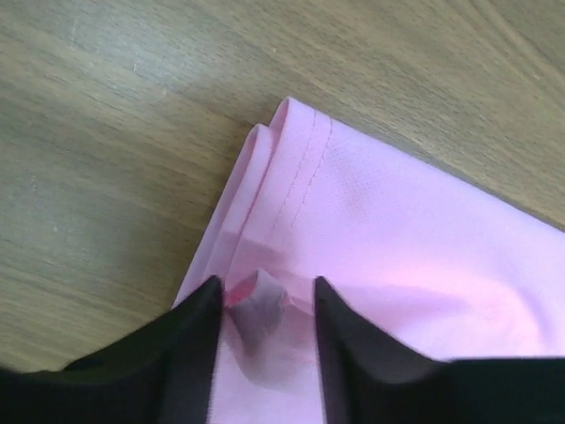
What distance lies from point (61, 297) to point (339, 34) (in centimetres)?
14.1

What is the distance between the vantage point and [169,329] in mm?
94

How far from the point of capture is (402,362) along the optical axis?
73 mm

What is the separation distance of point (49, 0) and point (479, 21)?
15.4 centimetres

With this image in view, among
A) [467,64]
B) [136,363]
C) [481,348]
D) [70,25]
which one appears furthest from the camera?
[481,348]

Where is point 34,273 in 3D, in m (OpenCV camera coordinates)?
(-0.090, 0.022, 0.150)

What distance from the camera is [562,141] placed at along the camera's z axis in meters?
0.186

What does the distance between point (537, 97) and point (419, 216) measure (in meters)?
0.075

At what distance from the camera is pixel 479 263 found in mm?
179

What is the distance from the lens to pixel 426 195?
165mm

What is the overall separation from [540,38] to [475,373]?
18.8 centimetres

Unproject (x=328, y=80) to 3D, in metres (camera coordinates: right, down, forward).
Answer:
(0.017, -0.049, 0.159)

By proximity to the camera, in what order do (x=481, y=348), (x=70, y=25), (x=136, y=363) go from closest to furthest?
(x=136, y=363) < (x=70, y=25) < (x=481, y=348)

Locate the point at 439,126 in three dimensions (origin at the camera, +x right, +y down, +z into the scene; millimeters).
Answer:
(64, -35, 172)

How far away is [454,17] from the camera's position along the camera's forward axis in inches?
6.46

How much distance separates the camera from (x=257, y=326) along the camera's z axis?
0.152m

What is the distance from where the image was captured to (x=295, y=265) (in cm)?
16.0

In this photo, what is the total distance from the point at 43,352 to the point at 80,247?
1.76 inches

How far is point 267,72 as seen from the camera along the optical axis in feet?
0.503

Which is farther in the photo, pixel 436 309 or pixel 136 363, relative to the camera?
pixel 436 309

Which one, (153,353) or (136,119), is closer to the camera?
(153,353)

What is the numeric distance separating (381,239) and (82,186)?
0.368ft

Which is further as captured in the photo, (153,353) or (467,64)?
(467,64)
